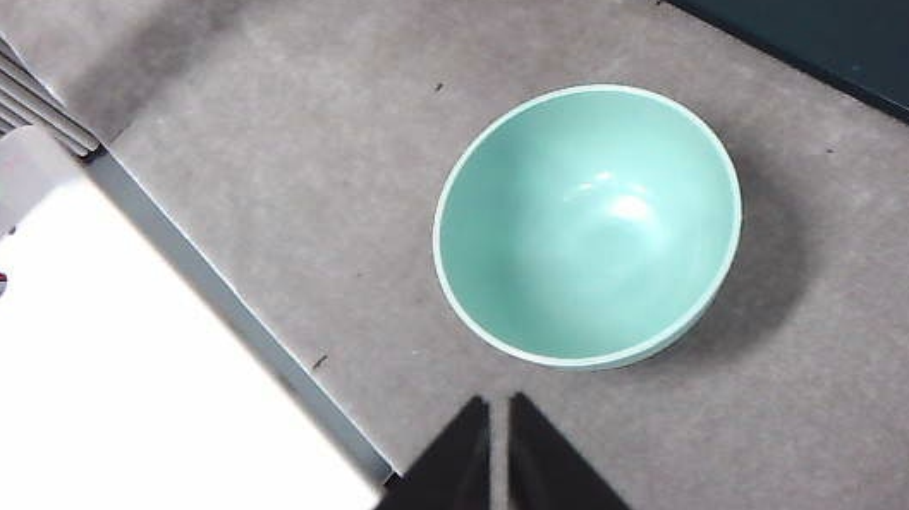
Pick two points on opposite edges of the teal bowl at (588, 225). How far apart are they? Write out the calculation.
True size ≈ 11.6 cm
Edge pixels: (433, 226), (739, 226)
Size in the image = 739 − 433 = 306 px
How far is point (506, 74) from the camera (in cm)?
40.8
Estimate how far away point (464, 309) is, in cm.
28.6
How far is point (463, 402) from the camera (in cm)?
33.9
